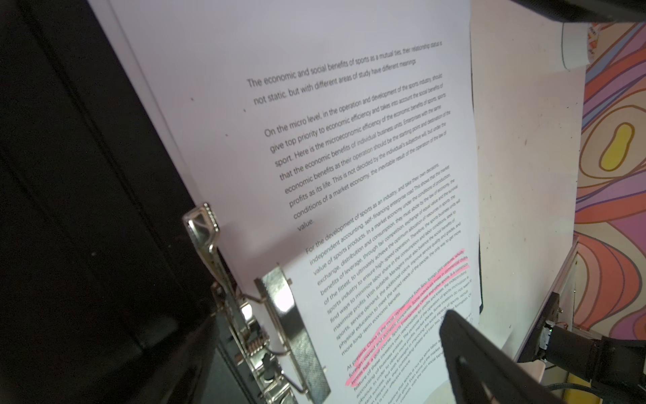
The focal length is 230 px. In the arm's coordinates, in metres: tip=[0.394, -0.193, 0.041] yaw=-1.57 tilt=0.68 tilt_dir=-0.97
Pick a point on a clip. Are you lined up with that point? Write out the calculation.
Clip: pixel (290, 315)
Where the gripper would land if lowered straight down: (291, 297)
Gap right in the image ≈ -0.013 m
Gap up in the image ≈ 0.009 m (measured in the arm's xy plane; from this camera angle, the point appears below the landing spot)
Image right, in the arm's axes = (cos(yaw), sin(yaw)) = (cos(-1.57), sin(-1.57)) = (0.001, -1.000)
Image up, in the arm's axes = (-sin(yaw), cos(yaw)) = (1.000, 0.001)
Move = gap right * image right + gap up * image up = -0.013 * (0.001, -1.000) + 0.009 * (1.000, 0.001) = (0.009, 0.013) m
Target = tip + move = (0.394, -0.193) + (0.009, 0.013) = (0.403, -0.180) m
Distance to move = sqrt(0.009^2 + 0.013^2) = 0.016 m
Lined up (within 0.02 m)? 0.016 < 0.02, so yes
